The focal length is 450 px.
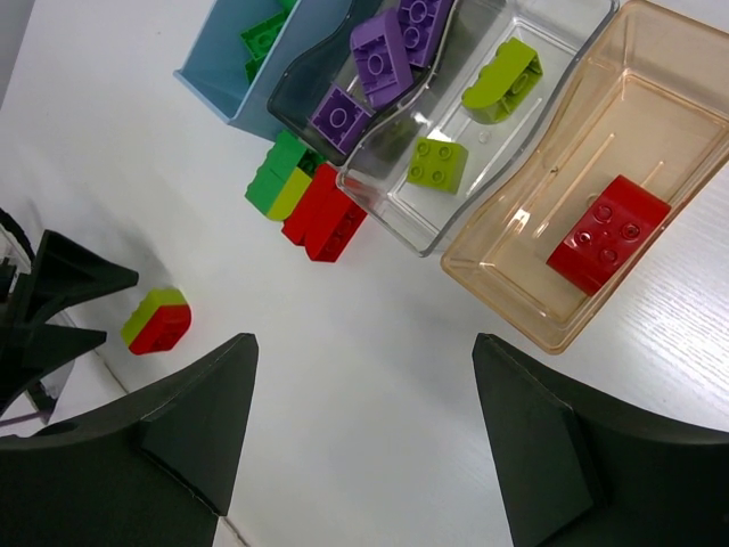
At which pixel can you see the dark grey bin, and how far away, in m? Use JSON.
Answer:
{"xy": [299, 91], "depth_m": 0.327}

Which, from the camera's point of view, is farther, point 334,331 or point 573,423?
point 334,331

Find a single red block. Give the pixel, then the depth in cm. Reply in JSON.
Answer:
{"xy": [607, 234], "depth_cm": 23.3}

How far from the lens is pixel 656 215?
22.6 centimetres

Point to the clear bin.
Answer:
(387, 217)

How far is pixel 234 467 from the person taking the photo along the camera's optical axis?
0.124 meters

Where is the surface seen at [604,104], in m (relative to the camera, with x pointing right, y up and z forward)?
(0.141, 0.107, 0.271)

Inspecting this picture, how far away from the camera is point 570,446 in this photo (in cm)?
7.9

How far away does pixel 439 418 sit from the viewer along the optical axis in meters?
0.318

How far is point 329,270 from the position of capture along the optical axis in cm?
36.0

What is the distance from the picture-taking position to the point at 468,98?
10.86 inches

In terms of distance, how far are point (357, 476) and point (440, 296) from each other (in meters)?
0.156

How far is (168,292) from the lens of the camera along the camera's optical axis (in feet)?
1.402

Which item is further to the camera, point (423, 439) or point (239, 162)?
point (239, 162)

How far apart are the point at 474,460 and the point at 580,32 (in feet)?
0.941

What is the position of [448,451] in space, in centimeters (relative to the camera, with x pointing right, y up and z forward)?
(5.3, -12.2, 31.5)

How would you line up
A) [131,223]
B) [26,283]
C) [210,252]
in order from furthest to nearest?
[131,223], [210,252], [26,283]

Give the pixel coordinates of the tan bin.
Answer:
[501, 285]

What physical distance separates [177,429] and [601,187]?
0.887ft

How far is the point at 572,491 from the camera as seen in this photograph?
0.079 metres

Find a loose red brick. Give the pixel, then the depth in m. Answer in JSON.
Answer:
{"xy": [325, 217], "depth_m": 0.326}

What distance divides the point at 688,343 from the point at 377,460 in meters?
0.221
